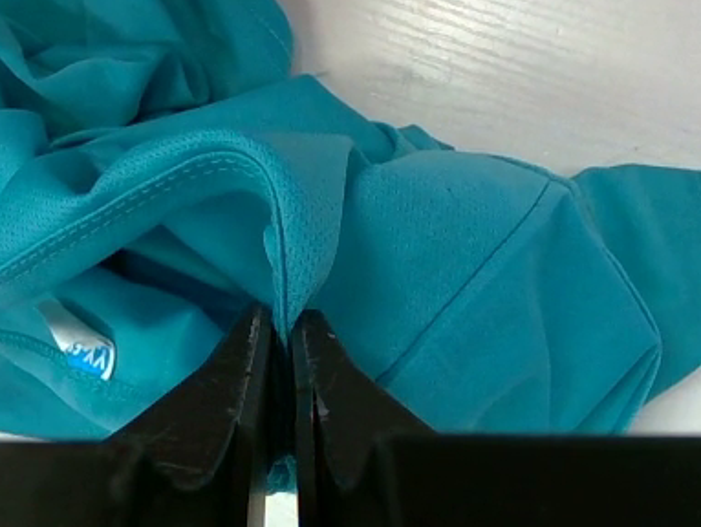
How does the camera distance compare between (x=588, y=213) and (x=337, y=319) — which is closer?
(x=337, y=319)

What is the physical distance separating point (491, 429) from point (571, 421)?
0.031m

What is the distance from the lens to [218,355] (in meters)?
0.114

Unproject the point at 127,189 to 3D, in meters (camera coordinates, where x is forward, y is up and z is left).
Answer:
(0.152, 0.016, 0.048)

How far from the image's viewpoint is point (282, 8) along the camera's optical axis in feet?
0.898

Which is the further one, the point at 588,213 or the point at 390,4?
the point at 390,4

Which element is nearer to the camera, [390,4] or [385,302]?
[385,302]

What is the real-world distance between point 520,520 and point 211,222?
15.9 centimetres

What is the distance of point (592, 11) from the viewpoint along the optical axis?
0.818ft

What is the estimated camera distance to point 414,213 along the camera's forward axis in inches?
6.74

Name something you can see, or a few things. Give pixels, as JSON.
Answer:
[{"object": "t-shirt", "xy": [123, 152]}]

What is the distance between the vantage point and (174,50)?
0.829 feet

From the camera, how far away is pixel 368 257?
0.163 meters

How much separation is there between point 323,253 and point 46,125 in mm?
143

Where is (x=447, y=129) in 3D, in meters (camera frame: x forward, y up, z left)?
(0.262, 0.049, -0.035)

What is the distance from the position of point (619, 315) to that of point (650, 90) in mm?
82

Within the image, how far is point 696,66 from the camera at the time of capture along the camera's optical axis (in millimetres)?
243

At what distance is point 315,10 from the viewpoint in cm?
27.1
